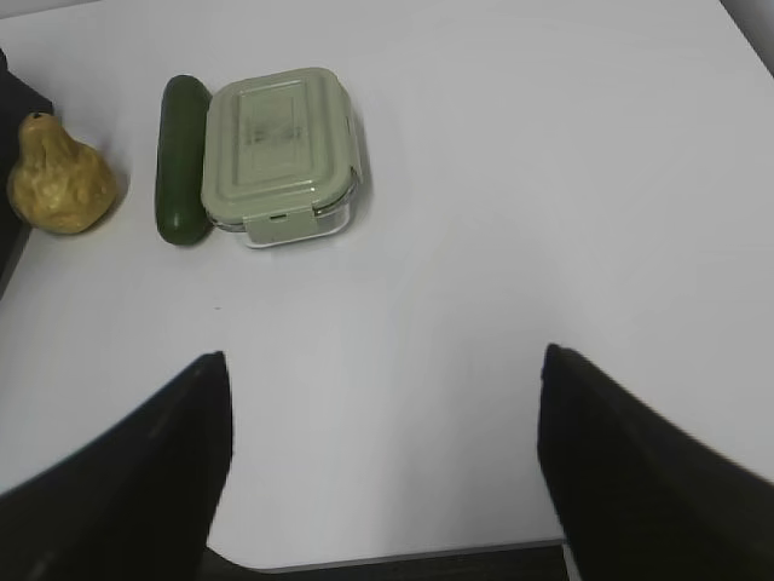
1. How much more must the gripper move forward for its fingers to be level with the cucumber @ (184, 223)?
[A] 20 cm
[B] 29 cm
B
2. to reach the pear do the jaws go right?
[A] No
[B] Yes
A
3. How far is the cucumber laterally from where the fingertips are?
[A] 13 cm left
[B] 13 cm right
A
4. would 73 cm of forward travel leave the gripper short of the pear
[A] No
[B] Yes
A
